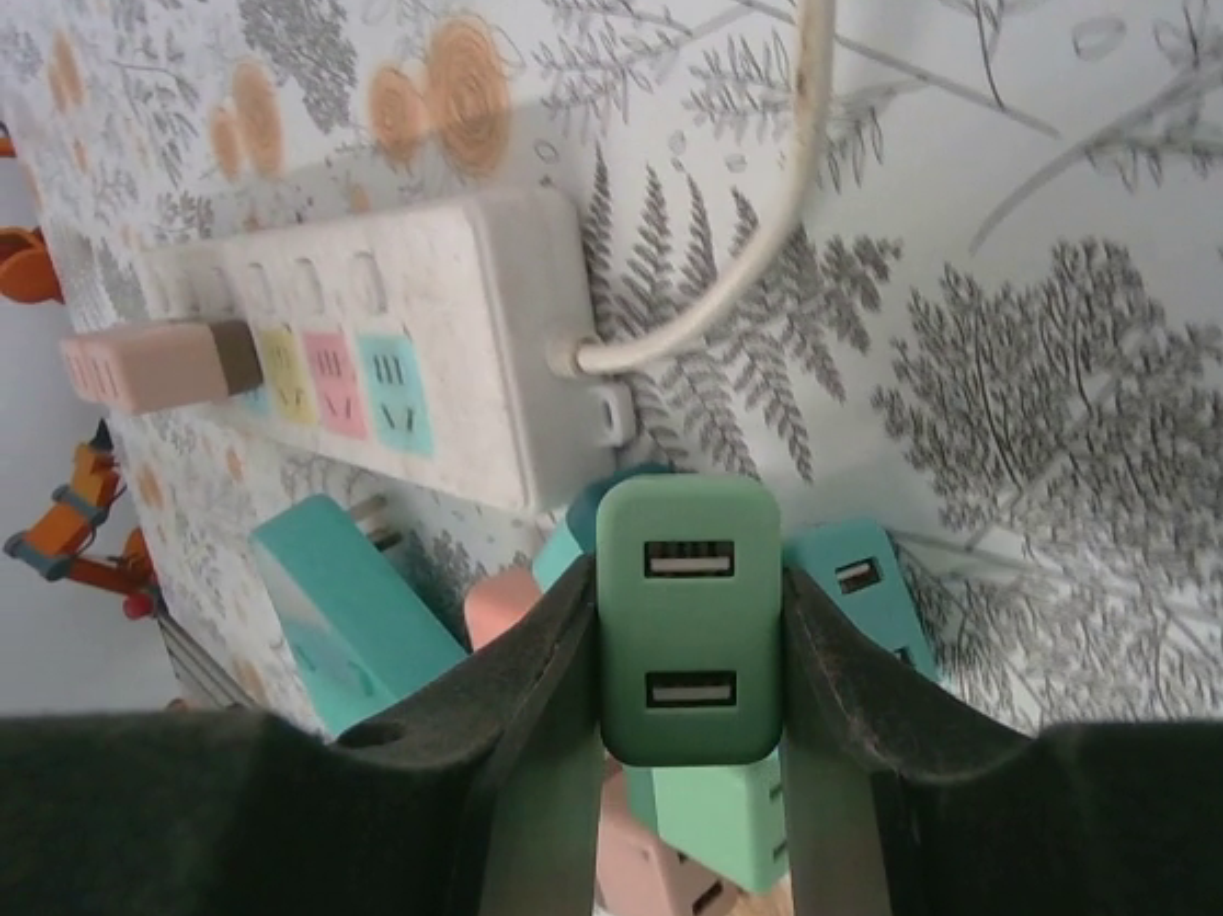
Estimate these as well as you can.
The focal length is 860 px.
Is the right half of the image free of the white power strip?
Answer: yes
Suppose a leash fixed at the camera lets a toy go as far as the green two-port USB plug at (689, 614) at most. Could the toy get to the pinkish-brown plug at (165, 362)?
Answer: no
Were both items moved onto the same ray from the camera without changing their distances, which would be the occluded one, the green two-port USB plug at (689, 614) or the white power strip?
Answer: the white power strip
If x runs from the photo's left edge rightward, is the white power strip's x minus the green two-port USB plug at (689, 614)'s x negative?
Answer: yes
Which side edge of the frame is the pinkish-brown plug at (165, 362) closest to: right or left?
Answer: left
